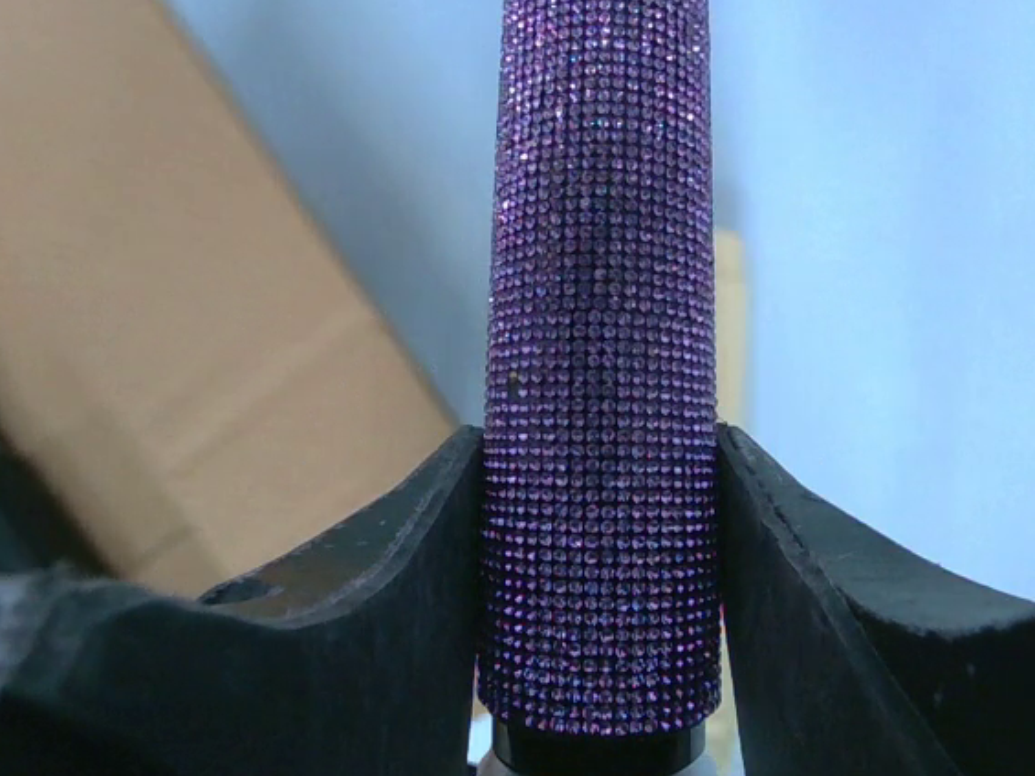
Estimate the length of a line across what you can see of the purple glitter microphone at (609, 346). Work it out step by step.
True span ~ 3.5 cm
Edge pixels: (490, 346), (713, 346)
Apparent span = 713 - 490 = 223 px
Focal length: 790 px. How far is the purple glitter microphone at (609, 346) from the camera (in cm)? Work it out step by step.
Distance = focal length * true span / apparent span = 790 * 3.5 / 223 = 12.4 cm
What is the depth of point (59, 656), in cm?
3.4
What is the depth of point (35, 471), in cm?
39.0
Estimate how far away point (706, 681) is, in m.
0.113
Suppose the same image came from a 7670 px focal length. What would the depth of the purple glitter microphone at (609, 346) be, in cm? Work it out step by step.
Distance = focal length * true span / apparent span = 7670 * 3.5 / 223 = 120.4 cm
